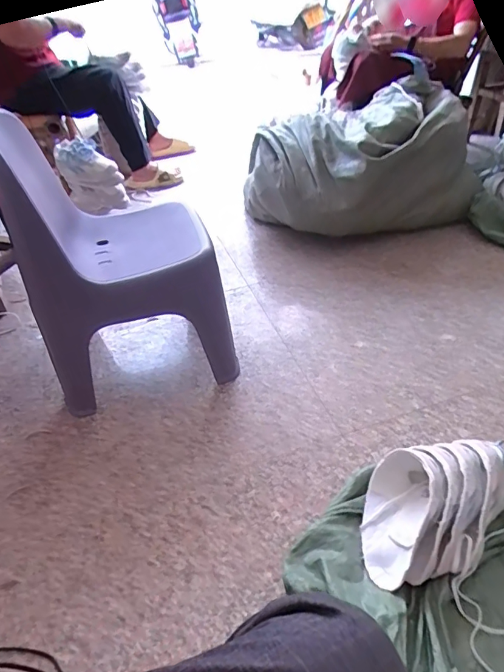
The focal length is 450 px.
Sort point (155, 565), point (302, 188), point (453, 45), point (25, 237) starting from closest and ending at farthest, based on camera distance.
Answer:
point (155, 565)
point (25, 237)
point (302, 188)
point (453, 45)

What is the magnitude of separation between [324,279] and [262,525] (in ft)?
2.832

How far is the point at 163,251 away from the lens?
1015 mm

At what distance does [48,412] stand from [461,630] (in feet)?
2.883

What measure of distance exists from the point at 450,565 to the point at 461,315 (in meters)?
0.767

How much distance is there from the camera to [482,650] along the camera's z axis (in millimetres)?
665

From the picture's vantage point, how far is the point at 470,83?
7.403ft

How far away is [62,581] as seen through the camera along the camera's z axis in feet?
2.494

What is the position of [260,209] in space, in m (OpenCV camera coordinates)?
(0.032, -0.459, 1.652)

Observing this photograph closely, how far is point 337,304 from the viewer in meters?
1.340

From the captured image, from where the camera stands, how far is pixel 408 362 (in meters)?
1.143

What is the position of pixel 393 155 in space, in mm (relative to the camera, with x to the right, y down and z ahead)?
(440, -561, 1411)

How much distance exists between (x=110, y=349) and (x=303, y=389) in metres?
0.498

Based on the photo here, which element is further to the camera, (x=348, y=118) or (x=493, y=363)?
(x=348, y=118)

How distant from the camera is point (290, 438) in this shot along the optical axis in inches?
38.44

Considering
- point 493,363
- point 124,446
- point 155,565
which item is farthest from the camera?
point 493,363

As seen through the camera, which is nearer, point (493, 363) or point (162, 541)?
point (162, 541)

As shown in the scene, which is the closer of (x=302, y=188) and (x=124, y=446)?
(x=124, y=446)

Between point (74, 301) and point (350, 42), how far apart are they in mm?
1873

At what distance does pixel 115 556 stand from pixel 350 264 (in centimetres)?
113.6

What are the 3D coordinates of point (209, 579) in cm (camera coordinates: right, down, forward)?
(-7.1, 40.6, 75.7)

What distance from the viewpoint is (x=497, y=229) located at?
154.9 cm

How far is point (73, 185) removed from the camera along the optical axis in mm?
1459
